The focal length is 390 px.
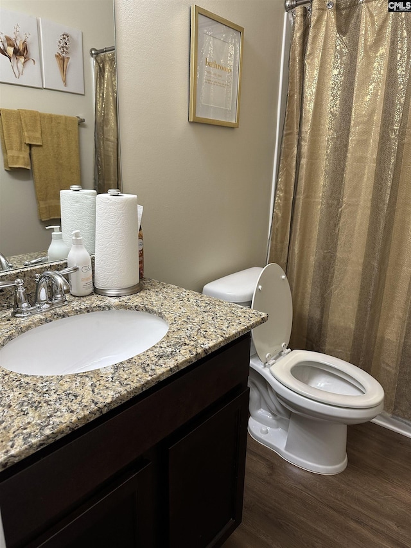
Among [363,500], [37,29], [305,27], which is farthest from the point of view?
[305,27]

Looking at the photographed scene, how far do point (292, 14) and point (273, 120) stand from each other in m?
0.49

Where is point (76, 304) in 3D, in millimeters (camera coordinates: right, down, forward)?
(-380, 89, 1152)

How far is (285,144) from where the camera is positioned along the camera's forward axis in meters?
2.03

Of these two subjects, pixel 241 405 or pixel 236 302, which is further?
pixel 236 302

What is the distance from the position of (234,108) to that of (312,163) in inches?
19.5

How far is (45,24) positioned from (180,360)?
0.98 meters

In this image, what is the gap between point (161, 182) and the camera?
1.53 metres

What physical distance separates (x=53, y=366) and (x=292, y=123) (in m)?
1.62

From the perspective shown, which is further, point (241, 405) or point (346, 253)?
point (346, 253)

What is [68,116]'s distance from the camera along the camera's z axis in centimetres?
118

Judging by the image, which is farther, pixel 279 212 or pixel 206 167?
pixel 279 212

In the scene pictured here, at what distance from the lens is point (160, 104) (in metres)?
1.45

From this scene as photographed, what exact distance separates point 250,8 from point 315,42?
1.12 ft

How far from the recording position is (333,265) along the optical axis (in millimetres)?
1984

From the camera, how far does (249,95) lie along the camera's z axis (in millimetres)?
1847

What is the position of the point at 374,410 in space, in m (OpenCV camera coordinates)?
(0.66, 0.54, 1.53)

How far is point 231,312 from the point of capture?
3.70 ft

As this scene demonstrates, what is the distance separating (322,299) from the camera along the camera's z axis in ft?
6.75

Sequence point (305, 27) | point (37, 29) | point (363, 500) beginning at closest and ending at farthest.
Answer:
point (37, 29) < point (363, 500) < point (305, 27)

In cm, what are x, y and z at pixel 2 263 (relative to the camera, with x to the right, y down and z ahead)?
(-58, -3, 113)

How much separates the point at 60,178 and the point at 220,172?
2.67 feet

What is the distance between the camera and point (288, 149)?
202 cm
